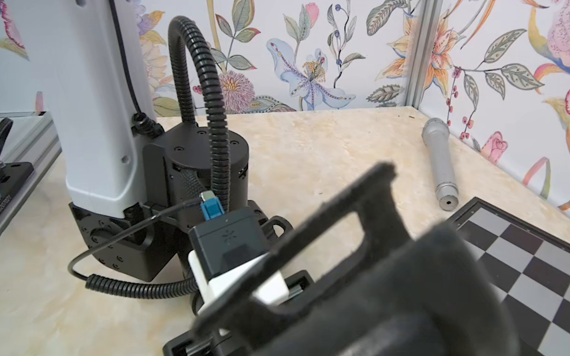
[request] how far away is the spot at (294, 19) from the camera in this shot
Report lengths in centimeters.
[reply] 66.0 cm
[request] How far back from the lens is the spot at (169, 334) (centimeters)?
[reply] 27.6 cm
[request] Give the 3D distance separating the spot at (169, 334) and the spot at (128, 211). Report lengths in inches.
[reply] 4.3 in
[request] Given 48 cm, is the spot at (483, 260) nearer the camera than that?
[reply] yes
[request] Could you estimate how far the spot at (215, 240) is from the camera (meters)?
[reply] 0.150 m
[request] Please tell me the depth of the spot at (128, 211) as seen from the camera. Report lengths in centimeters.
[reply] 24.1 cm
